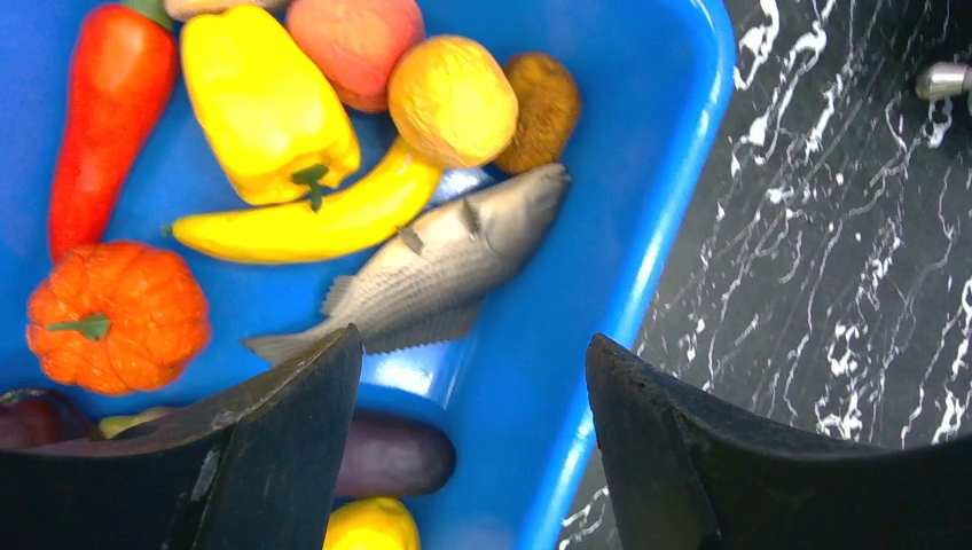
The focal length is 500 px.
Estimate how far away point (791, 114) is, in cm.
35.0
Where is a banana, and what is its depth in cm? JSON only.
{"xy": [310, 224], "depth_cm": 26.2}
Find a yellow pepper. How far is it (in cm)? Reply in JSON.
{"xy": [258, 103], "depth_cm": 21.8}
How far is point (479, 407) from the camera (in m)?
0.290
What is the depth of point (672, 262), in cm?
34.9
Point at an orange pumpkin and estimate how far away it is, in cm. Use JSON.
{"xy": [116, 303], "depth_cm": 23.4}
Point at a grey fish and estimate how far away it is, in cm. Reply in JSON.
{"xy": [436, 269], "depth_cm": 27.5}
